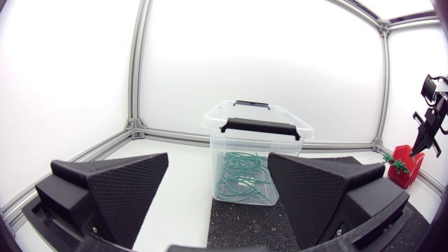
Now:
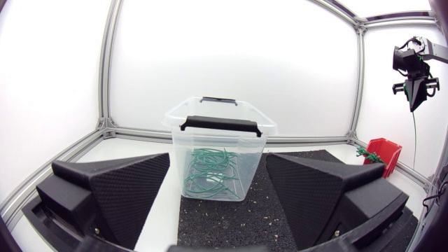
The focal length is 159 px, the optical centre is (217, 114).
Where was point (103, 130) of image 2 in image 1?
[131, 131]
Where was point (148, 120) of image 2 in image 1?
[178, 122]
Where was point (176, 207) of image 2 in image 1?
[207, 210]
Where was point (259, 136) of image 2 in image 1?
[297, 139]
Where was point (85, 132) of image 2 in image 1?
[112, 132]
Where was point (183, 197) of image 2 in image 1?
[214, 199]
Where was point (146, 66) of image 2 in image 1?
[177, 69]
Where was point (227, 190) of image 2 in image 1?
[258, 194]
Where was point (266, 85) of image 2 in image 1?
[297, 89]
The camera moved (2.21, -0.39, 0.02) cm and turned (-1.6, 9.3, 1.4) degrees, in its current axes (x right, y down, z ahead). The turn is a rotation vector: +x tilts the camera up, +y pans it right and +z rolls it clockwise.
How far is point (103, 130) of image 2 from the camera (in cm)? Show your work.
In image 1: (131, 131)
Lens distortion: too large to triangulate
Depth by eye ≈ 51.1 cm
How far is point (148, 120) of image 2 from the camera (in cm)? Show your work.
In image 1: (178, 122)
Lens distortion: too large to triangulate
Depth by eye ≈ 60.6 cm
